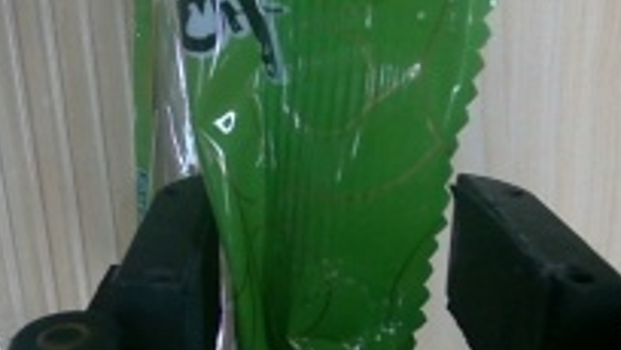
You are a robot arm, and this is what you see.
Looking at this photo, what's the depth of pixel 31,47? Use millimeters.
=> 189
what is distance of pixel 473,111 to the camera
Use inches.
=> 9.2
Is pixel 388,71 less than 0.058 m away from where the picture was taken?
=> No
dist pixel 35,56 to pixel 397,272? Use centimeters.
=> 15.1
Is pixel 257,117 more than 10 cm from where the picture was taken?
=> No
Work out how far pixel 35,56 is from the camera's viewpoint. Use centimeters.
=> 19.0
